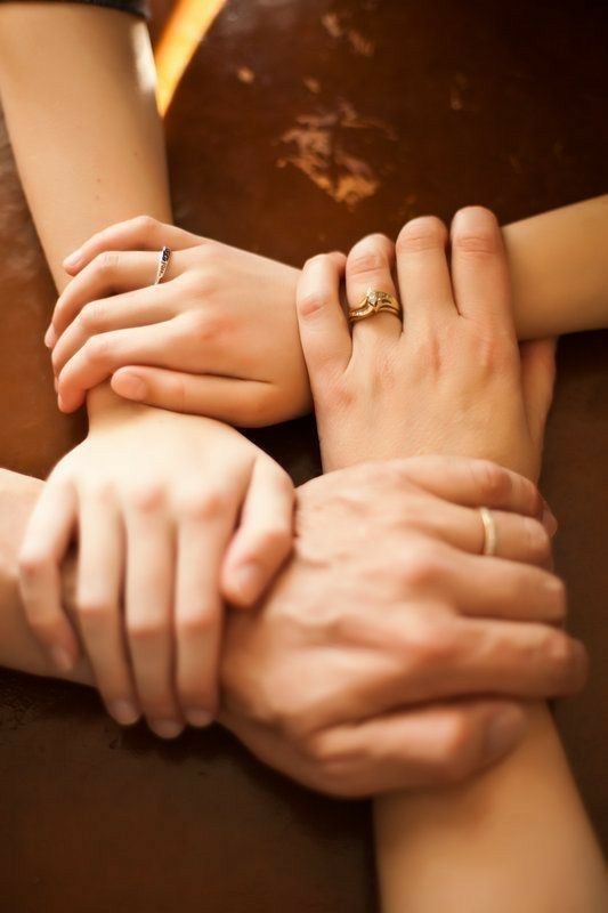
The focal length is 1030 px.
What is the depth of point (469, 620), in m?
0.31
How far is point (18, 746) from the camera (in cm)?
34.8
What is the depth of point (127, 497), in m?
0.34
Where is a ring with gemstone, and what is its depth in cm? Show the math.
Pixel: (375, 306)
Opposite edges: (348, 312), (397, 301)
Size in pixels = √((397 - 348)² + (312 - 301)²) = 50 px
True size ≈ 1.9 cm
Depth = focal length · true size / size in pixels = 1030 · 1.9 / 50 = 39.1 cm
